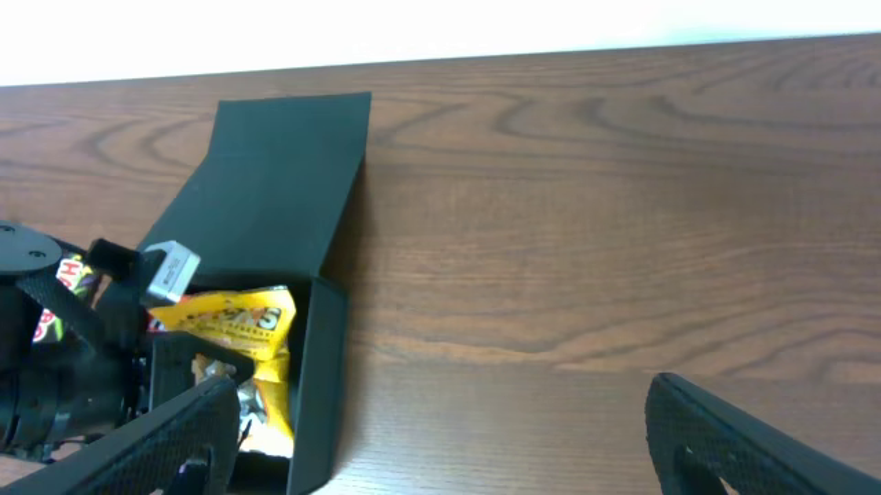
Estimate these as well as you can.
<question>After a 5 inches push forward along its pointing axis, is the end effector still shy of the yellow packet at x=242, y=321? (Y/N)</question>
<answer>Y.</answer>
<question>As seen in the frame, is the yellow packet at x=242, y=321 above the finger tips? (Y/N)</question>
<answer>Y.</answer>
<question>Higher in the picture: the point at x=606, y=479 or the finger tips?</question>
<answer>The finger tips.</answer>
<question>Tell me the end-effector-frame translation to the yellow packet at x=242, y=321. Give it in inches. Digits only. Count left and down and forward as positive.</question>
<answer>[6.6, 5.8, 9.8]</answer>
